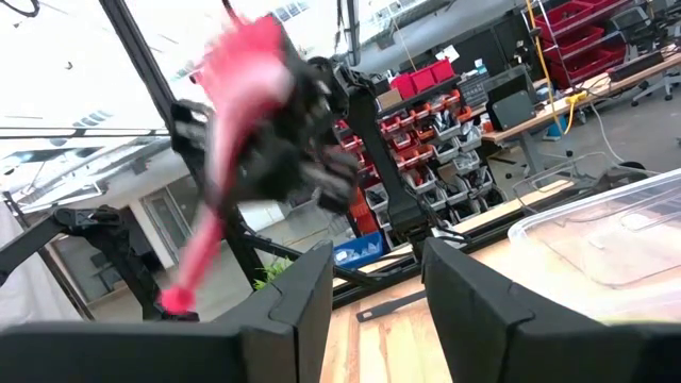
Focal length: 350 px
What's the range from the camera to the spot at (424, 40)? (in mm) 4659 millimetres
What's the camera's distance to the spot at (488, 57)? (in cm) 438.9 centimetres
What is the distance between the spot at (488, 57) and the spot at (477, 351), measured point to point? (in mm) 5024 millimetres
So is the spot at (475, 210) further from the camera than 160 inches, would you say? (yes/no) no
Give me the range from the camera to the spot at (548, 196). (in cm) 76.2 centimetres
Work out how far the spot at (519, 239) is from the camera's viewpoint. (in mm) 376 millimetres
